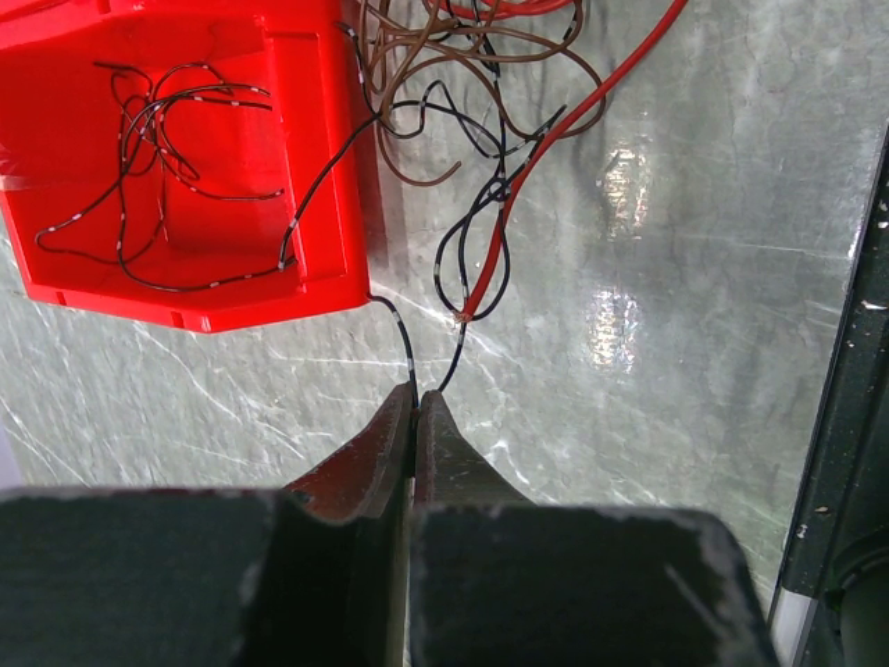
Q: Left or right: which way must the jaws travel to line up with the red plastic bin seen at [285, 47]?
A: The red plastic bin seen at [285, 47]? left.
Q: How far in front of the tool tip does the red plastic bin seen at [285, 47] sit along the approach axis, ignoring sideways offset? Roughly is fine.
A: Around 0.12 m forward.
